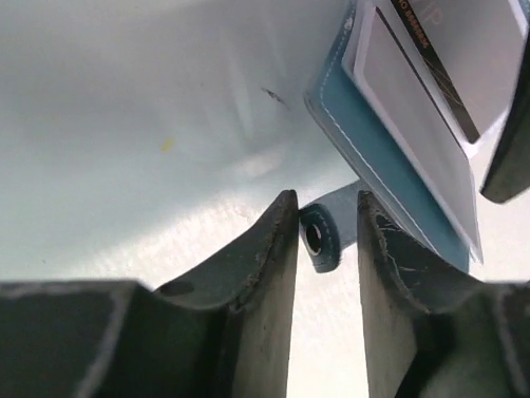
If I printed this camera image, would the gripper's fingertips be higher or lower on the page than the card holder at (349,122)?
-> lower
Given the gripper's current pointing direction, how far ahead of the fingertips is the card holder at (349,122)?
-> 1.0 centimetres
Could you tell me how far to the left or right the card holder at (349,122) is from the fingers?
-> 0.7 centimetres to the right
